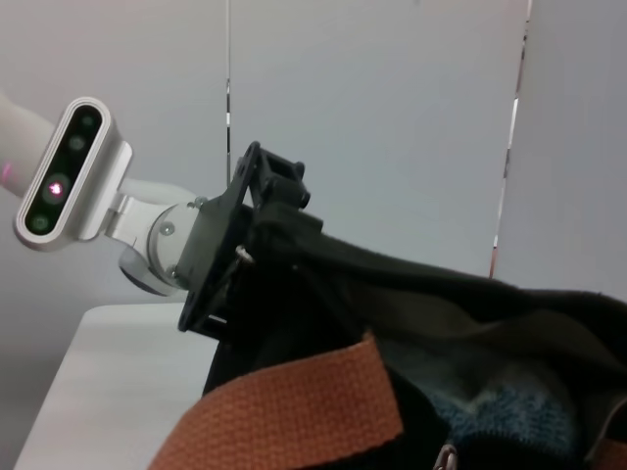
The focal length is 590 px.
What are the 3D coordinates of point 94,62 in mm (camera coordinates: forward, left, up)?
(727, 274, 212)

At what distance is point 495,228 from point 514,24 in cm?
29.1

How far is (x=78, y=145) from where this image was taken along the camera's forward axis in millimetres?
321

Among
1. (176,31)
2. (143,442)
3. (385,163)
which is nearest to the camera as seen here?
(143,442)

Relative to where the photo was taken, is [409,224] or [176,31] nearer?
[176,31]

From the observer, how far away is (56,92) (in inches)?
28.67

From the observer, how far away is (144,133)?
764mm

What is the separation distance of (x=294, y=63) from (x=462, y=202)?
32.0cm

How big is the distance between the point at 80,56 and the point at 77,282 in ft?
0.952

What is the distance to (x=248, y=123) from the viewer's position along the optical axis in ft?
2.582

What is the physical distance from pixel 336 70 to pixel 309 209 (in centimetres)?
19.1

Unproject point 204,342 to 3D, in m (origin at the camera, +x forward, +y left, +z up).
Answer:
(0.725, 0.141, -0.129)

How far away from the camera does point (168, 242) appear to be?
0.339 meters

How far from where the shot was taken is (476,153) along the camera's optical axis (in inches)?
33.98

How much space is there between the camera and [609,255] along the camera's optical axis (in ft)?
2.249

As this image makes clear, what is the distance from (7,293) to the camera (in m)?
0.780

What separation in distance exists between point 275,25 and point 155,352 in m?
0.430

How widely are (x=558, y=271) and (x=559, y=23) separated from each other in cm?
31.8

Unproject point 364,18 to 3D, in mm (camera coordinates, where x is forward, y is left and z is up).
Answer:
(777, -58, 284)

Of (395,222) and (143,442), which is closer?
(143,442)

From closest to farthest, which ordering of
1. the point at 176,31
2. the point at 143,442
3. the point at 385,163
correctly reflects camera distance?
the point at 143,442 → the point at 176,31 → the point at 385,163

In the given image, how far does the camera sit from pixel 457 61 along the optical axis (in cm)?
81.8

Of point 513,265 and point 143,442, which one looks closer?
point 143,442
